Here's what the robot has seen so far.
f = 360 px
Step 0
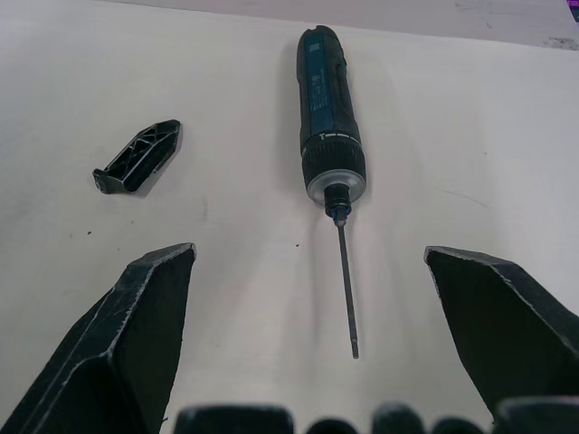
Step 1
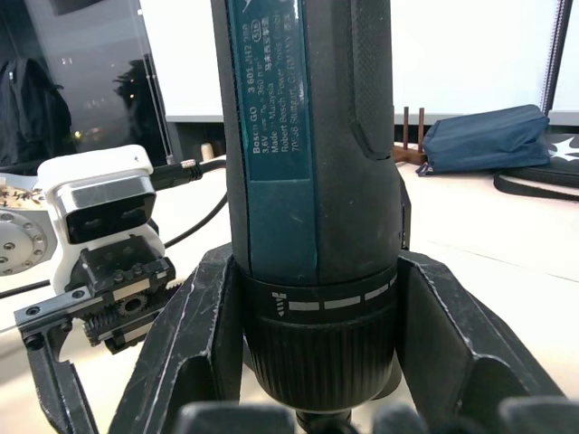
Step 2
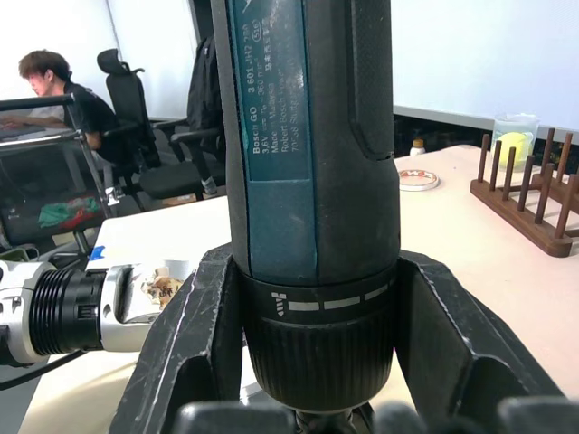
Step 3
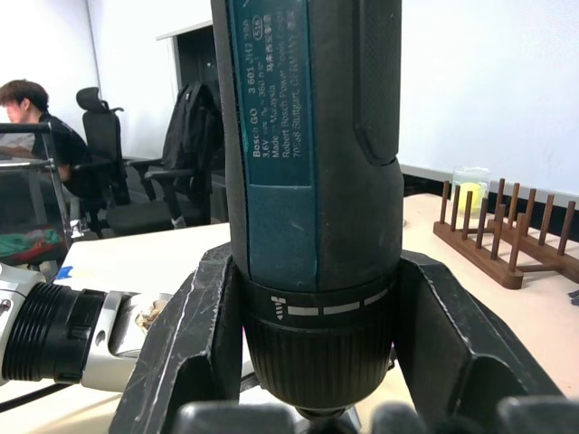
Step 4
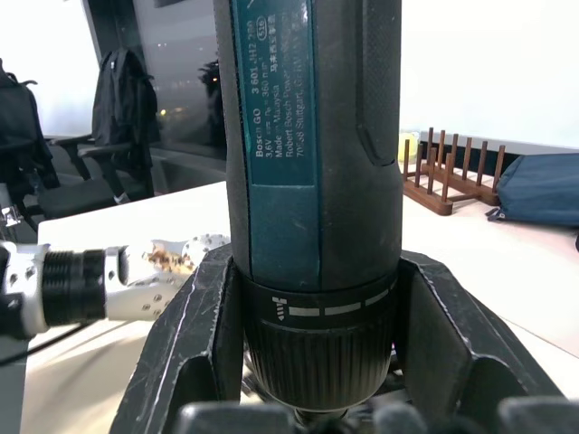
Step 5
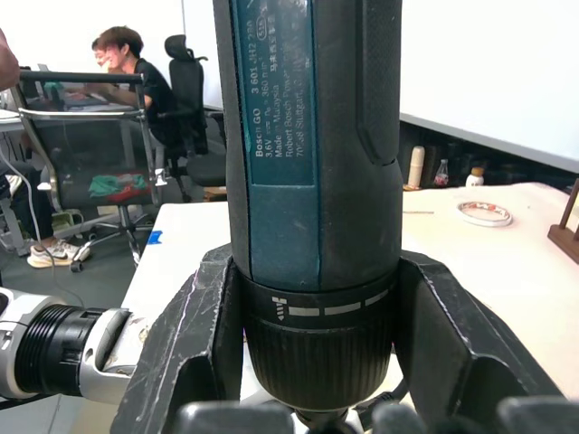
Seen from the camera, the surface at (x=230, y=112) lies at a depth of 7 centimetres.
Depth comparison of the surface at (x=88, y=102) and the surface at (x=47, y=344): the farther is the surface at (x=88, y=102).
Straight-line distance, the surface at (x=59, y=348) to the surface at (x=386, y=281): 24 centimetres.
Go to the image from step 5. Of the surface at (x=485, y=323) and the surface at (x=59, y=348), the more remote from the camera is the surface at (x=59, y=348).
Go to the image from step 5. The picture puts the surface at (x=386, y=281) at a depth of 8 centimetres.
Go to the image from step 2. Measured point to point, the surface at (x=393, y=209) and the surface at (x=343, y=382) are 4 centimetres apart.
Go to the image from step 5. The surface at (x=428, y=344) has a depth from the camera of 7 centimetres.
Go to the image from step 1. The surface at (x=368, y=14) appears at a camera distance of 6 centimetres.
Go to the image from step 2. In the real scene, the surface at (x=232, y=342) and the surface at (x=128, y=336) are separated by 21 centimetres, point to point.
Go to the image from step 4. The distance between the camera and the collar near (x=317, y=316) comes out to 7 centimetres.
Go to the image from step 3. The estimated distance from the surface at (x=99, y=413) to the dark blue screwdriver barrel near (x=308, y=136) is 32 centimetres.
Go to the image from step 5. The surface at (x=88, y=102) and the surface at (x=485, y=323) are 156 centimetres apart.
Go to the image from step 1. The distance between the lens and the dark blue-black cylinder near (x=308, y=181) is 7 centimetres.
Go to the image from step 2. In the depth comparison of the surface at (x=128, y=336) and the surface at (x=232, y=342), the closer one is the surface at (x=232, y=342).
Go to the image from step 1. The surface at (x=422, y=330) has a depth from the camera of 7 centimetres.
